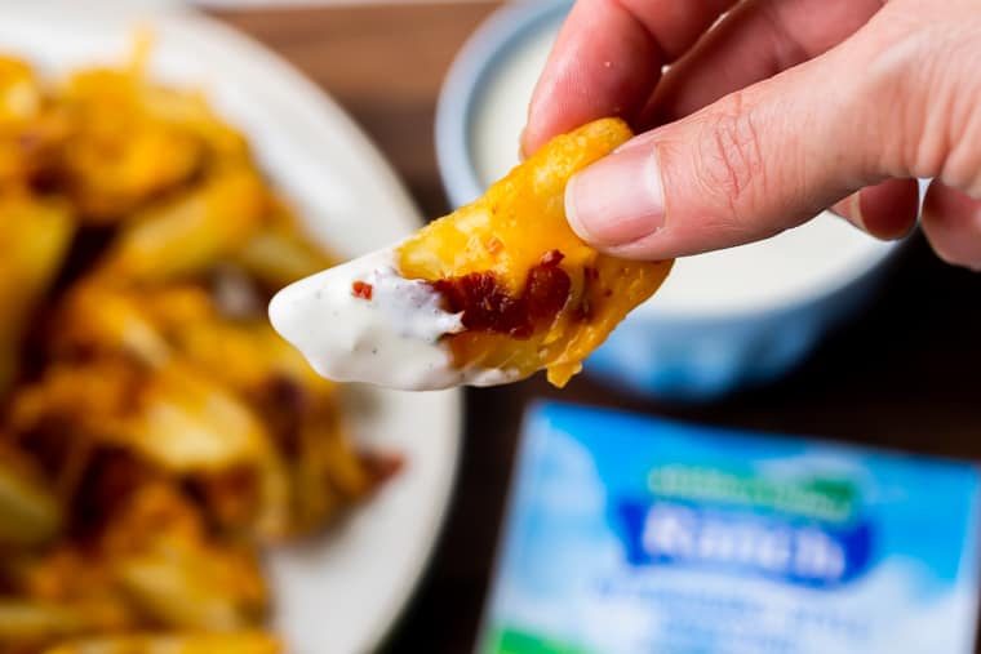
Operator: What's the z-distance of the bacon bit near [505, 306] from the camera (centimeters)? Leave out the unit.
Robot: 25.2
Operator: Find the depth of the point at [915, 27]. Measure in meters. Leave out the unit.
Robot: 0.237
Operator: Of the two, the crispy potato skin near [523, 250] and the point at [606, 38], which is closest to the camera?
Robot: crispy potato skin near [523, 250]
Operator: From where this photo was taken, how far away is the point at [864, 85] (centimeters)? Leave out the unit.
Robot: 23.7
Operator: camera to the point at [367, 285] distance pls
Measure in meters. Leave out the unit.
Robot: 0.247
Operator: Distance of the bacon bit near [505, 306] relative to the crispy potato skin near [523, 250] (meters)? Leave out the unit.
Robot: 0.008
